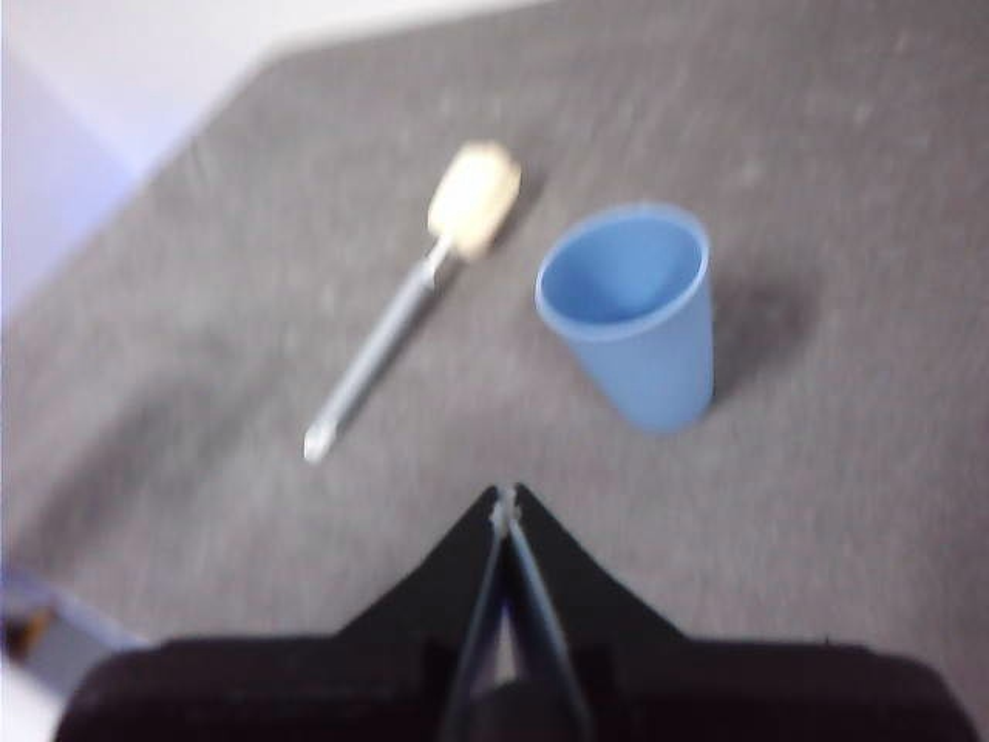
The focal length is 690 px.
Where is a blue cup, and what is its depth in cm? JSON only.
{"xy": [623, 286], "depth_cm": 37.7}
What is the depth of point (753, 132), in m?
0.511
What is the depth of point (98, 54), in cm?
107.0
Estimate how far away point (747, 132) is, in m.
0.514
